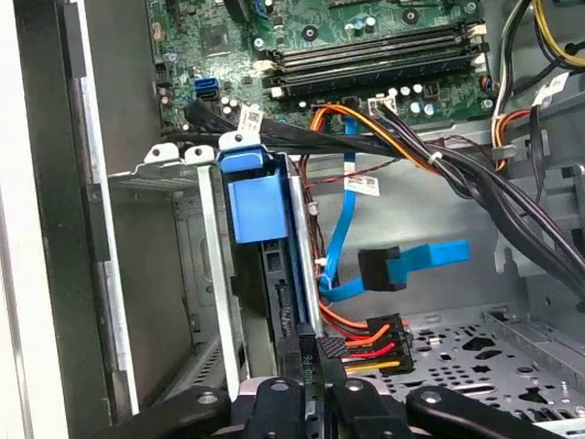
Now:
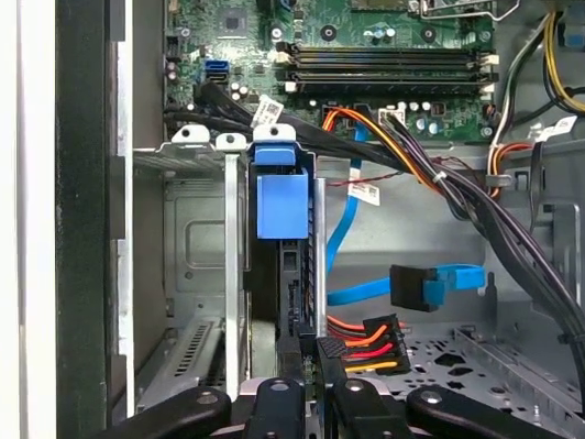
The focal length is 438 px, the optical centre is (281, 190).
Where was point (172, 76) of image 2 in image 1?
[164, 101]
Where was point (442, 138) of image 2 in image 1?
[441, 117]
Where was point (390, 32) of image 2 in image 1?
[371, 21]
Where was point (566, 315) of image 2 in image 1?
[580, 282]
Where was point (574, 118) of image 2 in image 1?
[566, 74]
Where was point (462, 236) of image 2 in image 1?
[476, 214]
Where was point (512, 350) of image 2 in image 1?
[547, 326]
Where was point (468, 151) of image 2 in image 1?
[473, 127]
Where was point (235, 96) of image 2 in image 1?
[227, 109]
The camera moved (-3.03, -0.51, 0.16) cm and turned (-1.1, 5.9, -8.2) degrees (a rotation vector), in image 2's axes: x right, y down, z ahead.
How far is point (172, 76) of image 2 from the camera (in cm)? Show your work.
In image 1: (164, 101)
Lens distortion: small
Corrected for the turn = (164, 101) rotated by (1.1, -5.9, 8.2) degrees = (129, 70)
Parallax in x = 129 - 172 = -43 px
Pixels from centre = 129 - 281 = -152 px
Depth = (focal length × move right - pixels from centre × move ahead) / parallax = (438 × (-3.03) - (-152) × 0.16) / (-43) = (-1327.14 - (-24.32)) / (-43) = -1302.82 / (-43) = 30.3 cm
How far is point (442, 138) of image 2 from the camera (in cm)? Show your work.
In image 1: (441, 117)
Lens distortion: small
Corrected for the turn = (441, 117) rotated by (1.1, -5.9, 8.2) degrees = (401, 131)
Parallax in x = 401 - 442 = -41 px
Pixels from centre = 401 - 281 = 120 px
Depth = (focal length × move right - pixels from centre × move ahead) / parallax = (438 × (-3.03) - 120 × 0.16) / (-41) = (-1327.14 - 19.2) / (-41) = -1346.34 / (-41) = 32.8 cm
